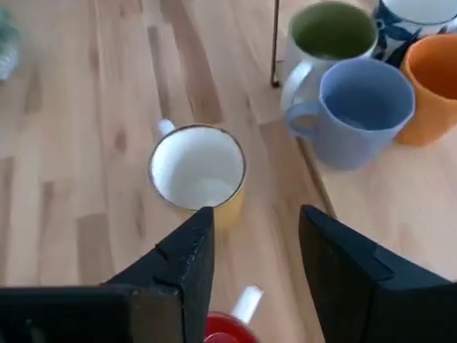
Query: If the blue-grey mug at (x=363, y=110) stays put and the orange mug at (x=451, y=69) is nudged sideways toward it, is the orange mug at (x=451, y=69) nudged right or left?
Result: Left.
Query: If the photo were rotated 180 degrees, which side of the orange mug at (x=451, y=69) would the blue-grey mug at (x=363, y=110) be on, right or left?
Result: Right.
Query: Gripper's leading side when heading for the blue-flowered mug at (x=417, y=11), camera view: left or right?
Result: Right.
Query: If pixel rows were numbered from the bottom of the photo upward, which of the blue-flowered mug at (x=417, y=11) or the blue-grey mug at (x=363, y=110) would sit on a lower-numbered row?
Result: The blue-grey mug.
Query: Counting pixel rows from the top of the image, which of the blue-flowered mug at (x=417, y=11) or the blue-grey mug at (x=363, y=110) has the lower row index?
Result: The blue-flowered mug.
